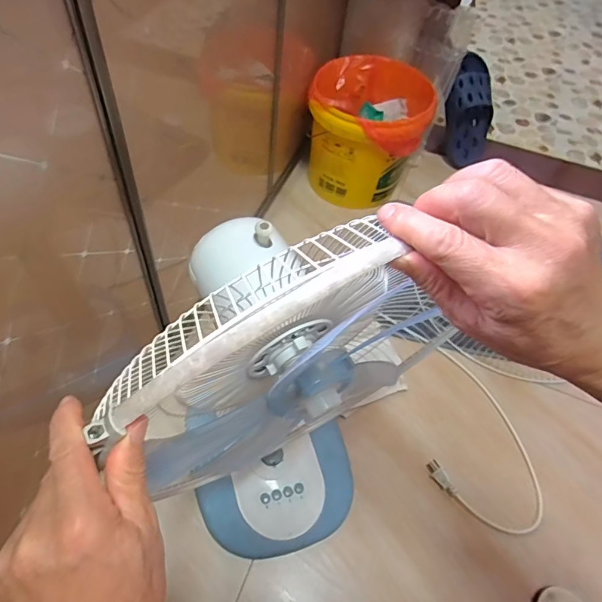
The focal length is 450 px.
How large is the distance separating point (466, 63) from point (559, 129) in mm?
479

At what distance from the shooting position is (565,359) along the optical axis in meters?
0.250

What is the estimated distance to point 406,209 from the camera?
0.828ft

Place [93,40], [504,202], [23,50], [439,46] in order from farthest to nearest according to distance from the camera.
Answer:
[439,46]
[23,50]
[93,40]
[504,202]

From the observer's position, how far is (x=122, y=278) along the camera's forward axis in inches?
33.22

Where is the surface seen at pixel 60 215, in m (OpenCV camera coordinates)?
(-0.382, -0.136, 0.686)

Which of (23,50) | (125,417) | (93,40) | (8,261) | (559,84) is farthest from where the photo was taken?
(559,84)

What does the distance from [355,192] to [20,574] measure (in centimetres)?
98.9

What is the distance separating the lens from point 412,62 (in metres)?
1.073

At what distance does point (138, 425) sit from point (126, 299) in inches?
26.23

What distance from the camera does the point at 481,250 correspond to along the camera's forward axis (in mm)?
226

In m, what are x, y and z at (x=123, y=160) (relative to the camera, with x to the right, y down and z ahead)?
(-0.187, -0.148, 0.461)

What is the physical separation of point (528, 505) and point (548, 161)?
945 millimetres

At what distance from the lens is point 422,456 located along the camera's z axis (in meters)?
0.801

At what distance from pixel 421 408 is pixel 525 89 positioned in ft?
4.070

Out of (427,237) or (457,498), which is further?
(457,498)

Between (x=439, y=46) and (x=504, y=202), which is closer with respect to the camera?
(x=504, y=202)

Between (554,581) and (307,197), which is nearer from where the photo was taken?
(554,581)

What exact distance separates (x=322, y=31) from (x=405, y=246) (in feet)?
3.206

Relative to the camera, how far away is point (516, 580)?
723 mm

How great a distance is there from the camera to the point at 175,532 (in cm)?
68.0

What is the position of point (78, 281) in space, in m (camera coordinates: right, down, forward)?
(-0.397, -0.035, 0.775)

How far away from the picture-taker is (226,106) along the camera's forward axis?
39.92 inches
